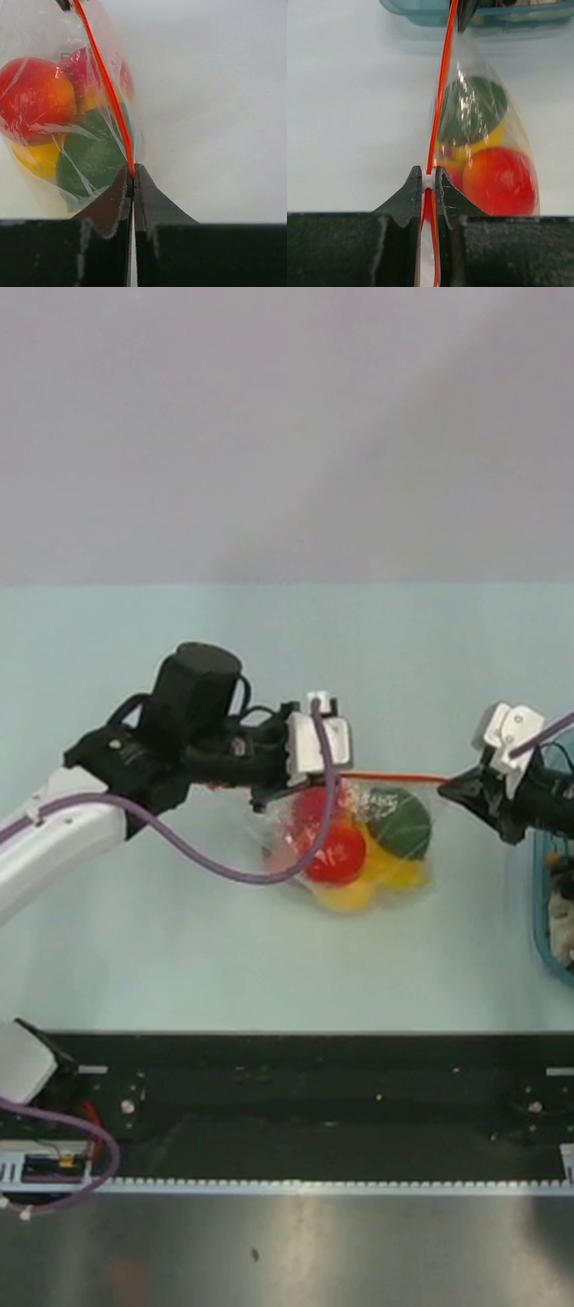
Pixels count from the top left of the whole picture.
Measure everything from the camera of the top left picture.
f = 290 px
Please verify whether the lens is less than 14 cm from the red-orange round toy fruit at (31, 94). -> no
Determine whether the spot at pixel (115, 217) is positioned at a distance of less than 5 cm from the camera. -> no
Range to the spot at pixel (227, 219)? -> 38.0 cm
